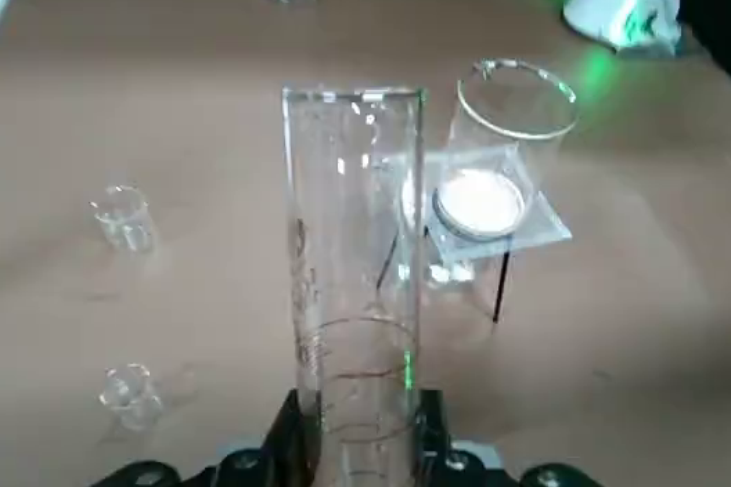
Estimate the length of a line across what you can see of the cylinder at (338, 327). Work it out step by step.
True size: about 3.0 cm
Opposite edges: (295, 327), (417, 327)
Size in pixels = 417 - 295 = 122 px
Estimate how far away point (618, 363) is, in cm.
55.3
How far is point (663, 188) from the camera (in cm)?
73.3
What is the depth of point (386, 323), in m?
0.129
